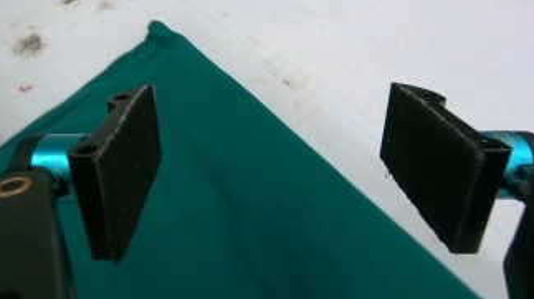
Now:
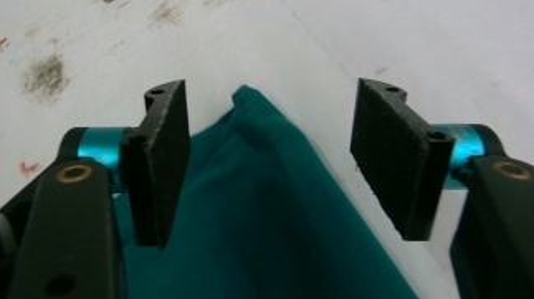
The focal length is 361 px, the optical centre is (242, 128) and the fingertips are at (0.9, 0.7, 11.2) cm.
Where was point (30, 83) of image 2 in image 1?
[18, 49]
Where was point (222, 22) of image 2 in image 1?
[141, 5]
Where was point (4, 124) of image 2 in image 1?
[3, 72]
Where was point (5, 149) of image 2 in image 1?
[7, 83]
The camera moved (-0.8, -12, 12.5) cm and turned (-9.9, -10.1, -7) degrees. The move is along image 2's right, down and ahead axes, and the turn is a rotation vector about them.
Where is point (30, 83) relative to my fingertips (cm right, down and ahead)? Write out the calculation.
In image 1: (18, 49)
Lens distortion: small
Without the rotation = (18, 49) rotated by (9.9, 10.1, 7) degrees = (102, -32)
Shift in y = -32 - 83 = -115 px
Pixels from centre = -32 - 128 = -160 px
Depth = (focal length × move down - pixels from centre × move ahead) / shift = (361 × (-12) - (-160) × 12.5) / (-115) = (-4332 - (-2000)) / (-115) = -2332 / (-115) = 20.3 cm
Right of the camera = (x - centre x) × depth / focal length = (30 - 242) × 20.3 / 361 = -11.9 cm
Down from the camera = (y - centre y) × depth / focal length = (83 - 128) × 20.3 / 361 = -2.5 cm
From the fingertips = (right, down, depth) - fingertips = (-11.9, -2.5, 20.3) - (0.9, 0.7, 11.2) = (-12.8, -3.2, 9.1) cm
If I closed now, would that point be between the fingertips? no
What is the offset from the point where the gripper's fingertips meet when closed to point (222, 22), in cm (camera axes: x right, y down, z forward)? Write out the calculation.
In image 1: (141, 5)
Lens distortion: small
Without the rotation = (141, 5) rotated by (9.9, 10.1, 7) degrees = (222, -73)
Shift in y = -73 - 22 = -95 px
Pixels from centre = -73 - 128 = -201 px
Depth = (focal length × move down - pixels from centre × move ahead) / shift = (361 × (-12) - (-201) × 12.5) / (-95) = (-4332 - (-2512.5)) / (-95) = -1819.5 / (-95) = 19.2 cm
Right of the camera = (x - centre x) × depth / focal length = (222 - 242) × 19.2 / 361 = -1.1 cm
Down from the camera = (y - centre y) × depth / focal length = (22 - 128) × 19.2 / 361 = -5.6 cm
From the fingertips = (right, down, depth) - fingertips = (-1.1, -5.6, 19.2) - (0.9, 0.7, 11.2) = (-2.0, -6.3, 8.0) cm
If I closed now, would that point be between the fingertips? no
